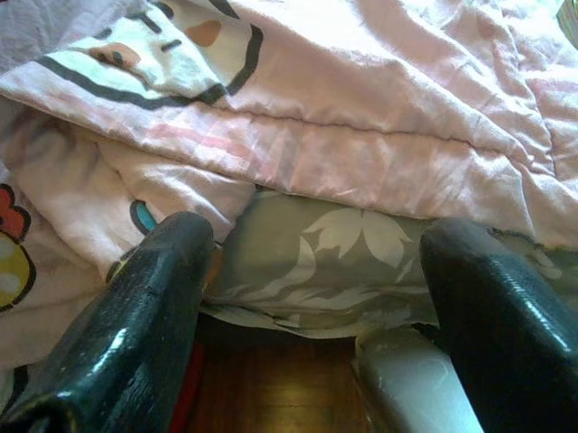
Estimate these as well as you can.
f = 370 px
Query: How far apart are the surface at (548,308) and the surface at (376,164) in real space, point to point? A rough figure will do.
Result: 20 centimeters.
Query: From this vantage point, how far off is the surface at (376,164)? A rough figure will do.
Result: 25 centimeters.
Query: Report the depth value at the surface at (265,155). A rough figure will do.
Result: 26 centimeters.
Query: If I'm looking through this camera, how far away is the surface at (17,336)? A rough figure will do.
Result: 26 centimeters.
Query: Determine whether the surface at (461,281) is located at a distance greater than 20 centimeters from the camera.
Result: No.
